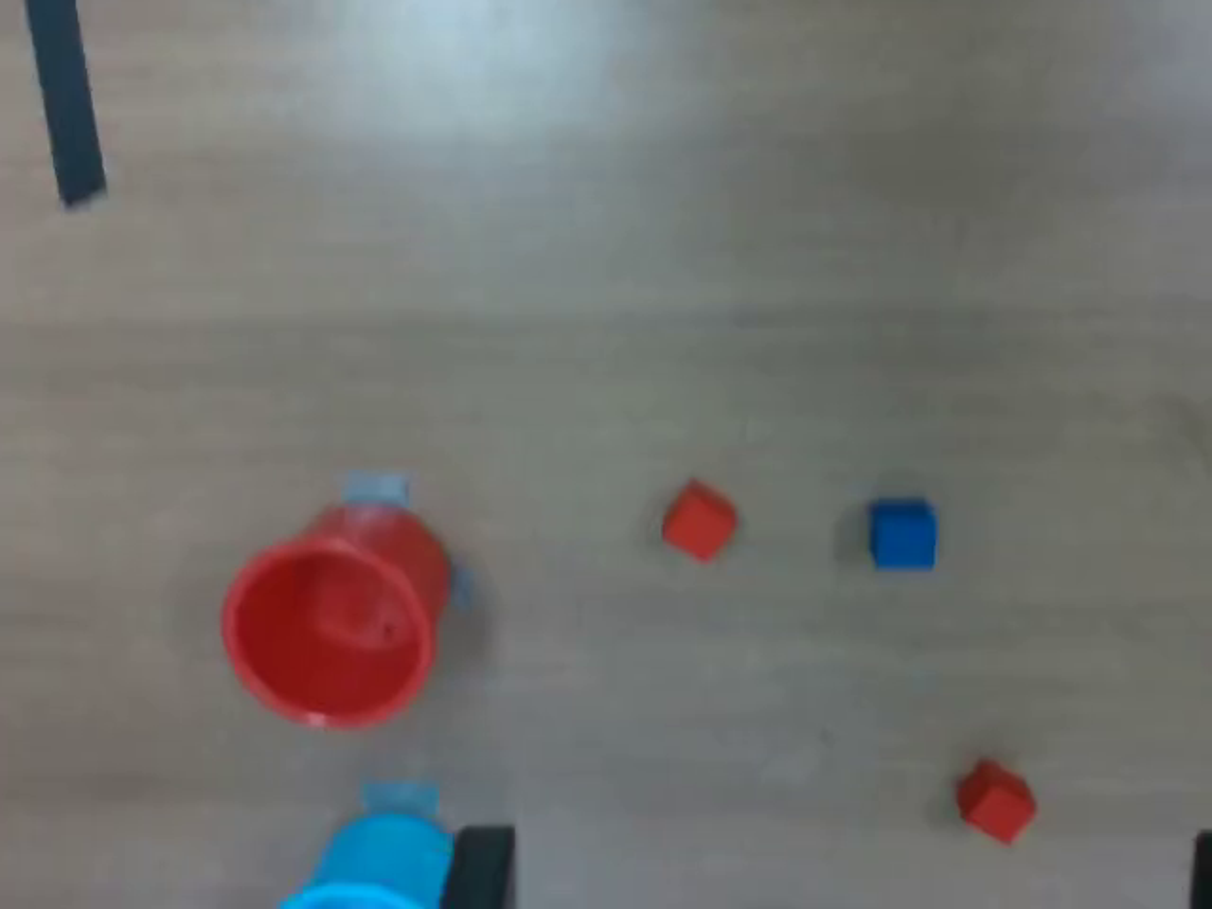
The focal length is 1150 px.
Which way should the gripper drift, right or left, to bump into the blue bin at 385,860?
left
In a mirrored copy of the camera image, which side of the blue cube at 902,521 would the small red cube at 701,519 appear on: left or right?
right
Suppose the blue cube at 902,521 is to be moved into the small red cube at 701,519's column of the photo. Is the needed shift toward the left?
yes
